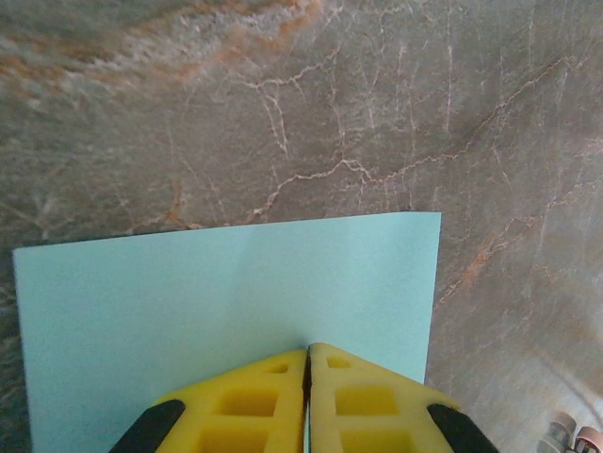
the spot at (529,134) range from camera ... 13.9 cm
the spot at (486,243) distance from lens ... 14.0 cm
the spot at (24,210) or the spot at (503,270) farther away ... The spot at (503,270)
the spot at (293,338) distance to camera ... 8.8 cm
the spot at (469,188) vs the spot at (466,302) closest ... The spot at (469,188)
